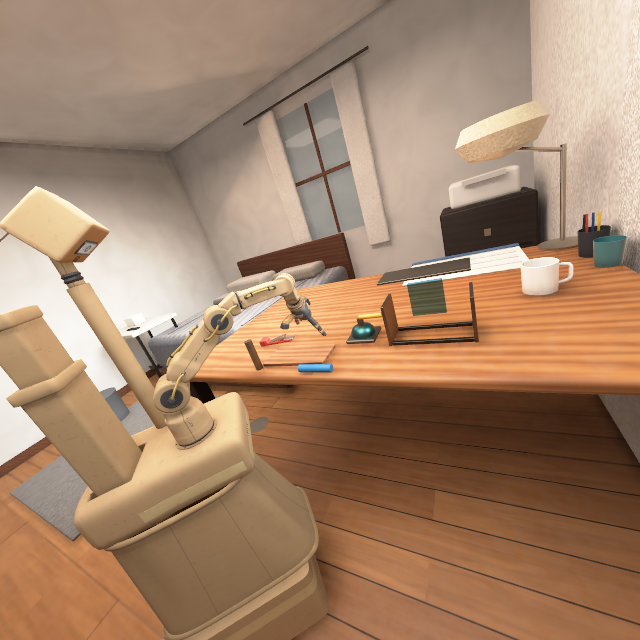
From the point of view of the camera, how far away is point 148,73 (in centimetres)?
228.9

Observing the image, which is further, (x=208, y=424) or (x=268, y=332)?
(x=268, y=332)

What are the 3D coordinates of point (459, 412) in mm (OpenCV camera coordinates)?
(779, 517, 1523)

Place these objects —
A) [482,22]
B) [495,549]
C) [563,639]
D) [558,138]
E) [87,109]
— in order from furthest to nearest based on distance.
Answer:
[87,109] > [482,22] > [558,138] > [495,549] > [563,639]

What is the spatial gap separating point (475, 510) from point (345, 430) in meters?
0.747

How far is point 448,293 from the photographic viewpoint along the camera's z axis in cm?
114.5

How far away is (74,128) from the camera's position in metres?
2.707

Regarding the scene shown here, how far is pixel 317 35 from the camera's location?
8.232 feet

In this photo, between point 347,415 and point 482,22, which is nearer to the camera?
point 347,415

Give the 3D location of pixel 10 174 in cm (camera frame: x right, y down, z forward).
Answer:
(-292.5, -137.5, 257.7)

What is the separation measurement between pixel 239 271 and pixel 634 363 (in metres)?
4.427

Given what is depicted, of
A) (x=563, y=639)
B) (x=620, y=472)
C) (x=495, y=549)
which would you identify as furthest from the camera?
(x=620, y=472)

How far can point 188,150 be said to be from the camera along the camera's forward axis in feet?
12.568

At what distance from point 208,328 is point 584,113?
68.23 inches

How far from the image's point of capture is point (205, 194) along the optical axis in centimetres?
404.0

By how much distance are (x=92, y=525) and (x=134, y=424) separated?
2.180 m

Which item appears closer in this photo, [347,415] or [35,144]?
[347,415]

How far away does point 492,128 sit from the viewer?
3.478 feet

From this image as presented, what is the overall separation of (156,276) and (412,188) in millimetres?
3381

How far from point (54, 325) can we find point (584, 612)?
402.1 cm

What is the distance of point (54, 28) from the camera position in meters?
1.657

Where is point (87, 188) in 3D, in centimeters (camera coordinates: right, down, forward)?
(-263.9, -149.2, 309.5)

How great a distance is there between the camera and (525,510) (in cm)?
102.0
